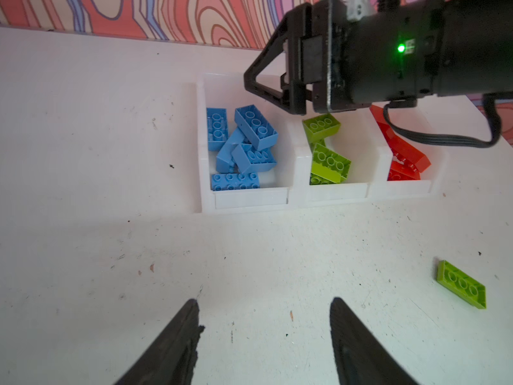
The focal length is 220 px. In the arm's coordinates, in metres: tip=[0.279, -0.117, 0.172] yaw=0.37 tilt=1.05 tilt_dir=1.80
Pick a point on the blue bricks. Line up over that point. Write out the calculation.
Blue bricks: at (241, 147)
Where the gripper would land: (227, 327)
Error right in the image ≈ -0.002 m
Error up in the image ≈ 0.188 m
Image right, in the arm's axes = (cos(yaw), sin(yaw)) = (cos(0.37), sin(0.37)) = (0.932, 0.362)
Image up, in the arm's axes = (-sin(yaw), cos(yaw)) = (-0.362, 0.932)
Move = error right × image right + error up × image up = -0.002 × (0.932, 0.362) + 0.188 × (-0.362, 0.932) = (-0.070, 0.174) m
Target = tip + move = (0.279, -0.117) + (-0.070, 0.174) = (0.209, 0.057) m
Distance to move = √((-0.070)² + 0.174²) = 0.188 m
Lined up before the move (within 0.02 m)? 0.188 ≥ 0.02, so no
